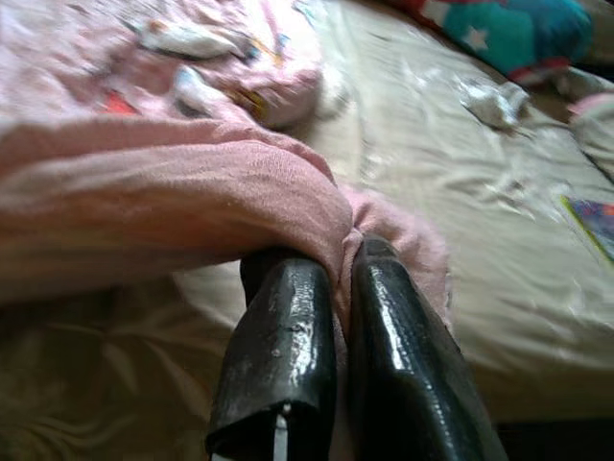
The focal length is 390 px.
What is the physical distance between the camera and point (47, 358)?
0.30m

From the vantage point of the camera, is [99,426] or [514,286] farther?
[514,286]

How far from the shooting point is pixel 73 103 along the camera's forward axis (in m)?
0.39

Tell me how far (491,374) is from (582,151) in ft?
2.23

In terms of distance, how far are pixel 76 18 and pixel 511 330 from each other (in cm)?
73.3

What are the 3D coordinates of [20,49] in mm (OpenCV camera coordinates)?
(-328, -205, 444)

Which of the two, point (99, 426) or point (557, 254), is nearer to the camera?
point (99, 426)

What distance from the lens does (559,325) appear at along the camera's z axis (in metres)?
0.50

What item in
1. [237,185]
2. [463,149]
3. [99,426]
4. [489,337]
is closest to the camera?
[237,185]

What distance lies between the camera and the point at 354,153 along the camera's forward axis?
0.60m

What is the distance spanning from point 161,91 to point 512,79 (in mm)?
888

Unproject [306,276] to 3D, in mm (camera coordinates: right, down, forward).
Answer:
(0, 9, 67)

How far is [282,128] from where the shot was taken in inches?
22.71

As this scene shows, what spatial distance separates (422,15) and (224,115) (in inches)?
32.88

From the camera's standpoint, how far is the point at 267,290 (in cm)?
6.7

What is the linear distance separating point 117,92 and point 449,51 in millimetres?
864

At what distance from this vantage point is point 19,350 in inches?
11.46

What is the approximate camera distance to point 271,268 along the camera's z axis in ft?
0.24

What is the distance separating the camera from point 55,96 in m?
0.39

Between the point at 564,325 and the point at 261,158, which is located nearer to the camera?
the point at 261,158

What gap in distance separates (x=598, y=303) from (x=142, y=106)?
2.182 ft

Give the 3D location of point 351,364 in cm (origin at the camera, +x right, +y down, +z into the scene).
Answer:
(0.8, 2.4, 6.7)

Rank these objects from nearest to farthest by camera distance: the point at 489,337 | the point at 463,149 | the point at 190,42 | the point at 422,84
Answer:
the point at 489,337, the point at 190,42, the point at 463,149, the point at 422,84
